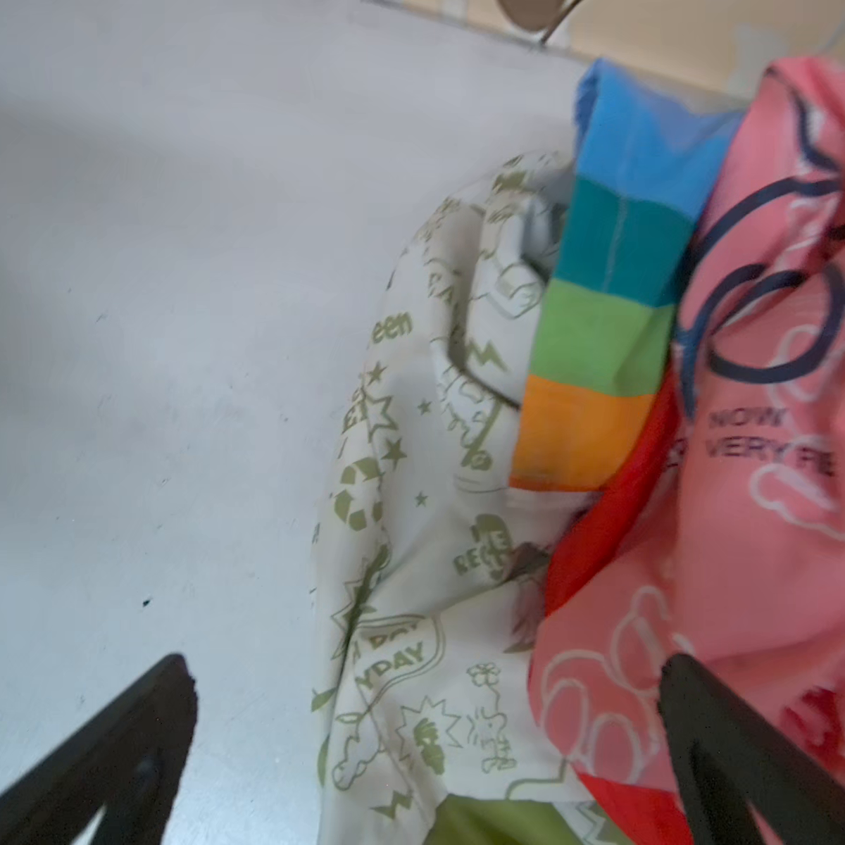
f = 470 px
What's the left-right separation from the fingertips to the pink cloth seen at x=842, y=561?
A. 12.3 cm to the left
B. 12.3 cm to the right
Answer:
B
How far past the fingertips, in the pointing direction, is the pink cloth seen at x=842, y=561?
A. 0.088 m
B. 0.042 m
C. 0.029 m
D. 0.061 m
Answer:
B
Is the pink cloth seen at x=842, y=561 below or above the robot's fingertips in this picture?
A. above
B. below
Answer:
A
